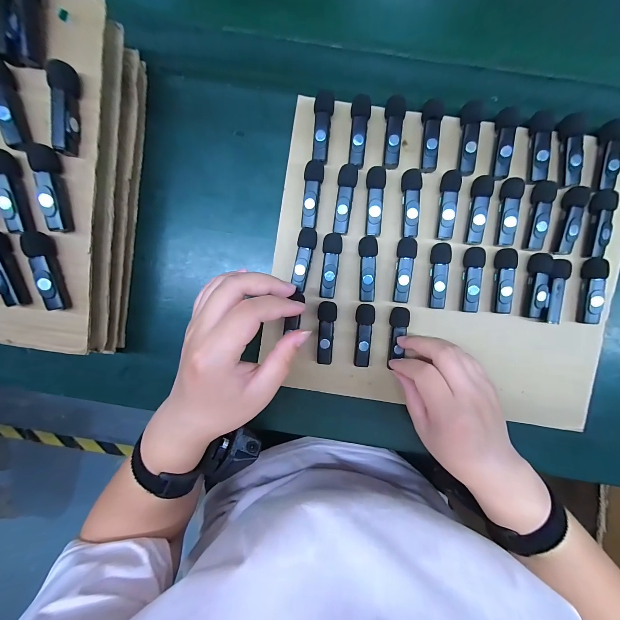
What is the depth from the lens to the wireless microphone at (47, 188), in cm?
22.4
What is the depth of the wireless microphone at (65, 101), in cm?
21.7
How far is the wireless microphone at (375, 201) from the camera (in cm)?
27.7
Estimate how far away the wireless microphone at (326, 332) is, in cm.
28.9
